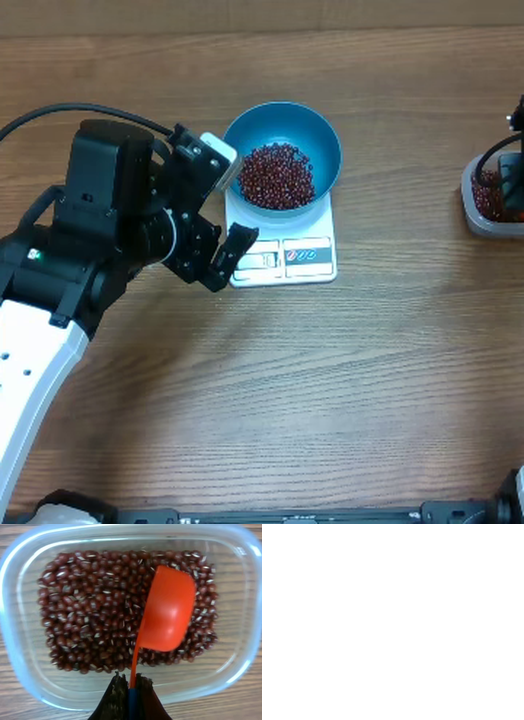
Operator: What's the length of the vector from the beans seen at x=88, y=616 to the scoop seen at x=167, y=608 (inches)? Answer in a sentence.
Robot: It comes to 2.5 inches.
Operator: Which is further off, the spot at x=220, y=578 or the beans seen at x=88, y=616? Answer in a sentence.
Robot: The spot at x=220, y=578 is the more distant one.
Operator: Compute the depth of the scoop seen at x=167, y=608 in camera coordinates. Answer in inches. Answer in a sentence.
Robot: That's 4.5 inches.
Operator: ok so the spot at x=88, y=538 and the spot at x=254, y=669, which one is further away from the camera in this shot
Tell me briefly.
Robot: the spot at x=254, y=669
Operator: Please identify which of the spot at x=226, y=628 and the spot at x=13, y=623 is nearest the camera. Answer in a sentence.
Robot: That would be the spot at x=13, y=623.
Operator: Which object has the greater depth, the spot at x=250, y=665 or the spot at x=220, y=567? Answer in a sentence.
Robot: The spot at x=250, y=665 is farther.
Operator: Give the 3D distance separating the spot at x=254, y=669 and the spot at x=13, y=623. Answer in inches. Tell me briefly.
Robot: Best guess: 10.9 inches.
